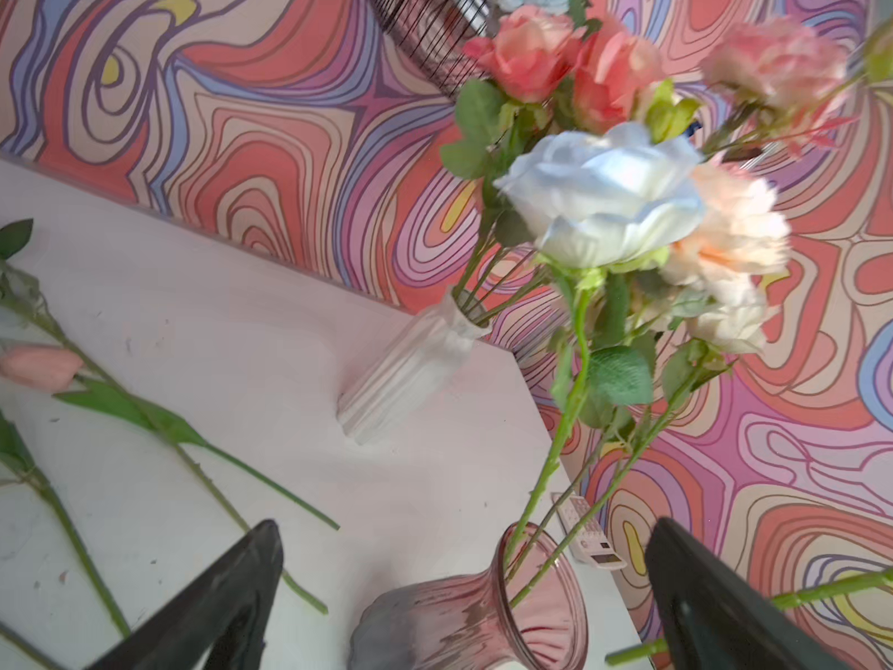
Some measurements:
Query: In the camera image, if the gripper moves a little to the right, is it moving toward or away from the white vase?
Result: away from
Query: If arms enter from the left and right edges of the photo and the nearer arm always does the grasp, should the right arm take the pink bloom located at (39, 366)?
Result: no
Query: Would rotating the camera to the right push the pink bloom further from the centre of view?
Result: yes
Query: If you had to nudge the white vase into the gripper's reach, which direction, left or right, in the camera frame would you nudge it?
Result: right
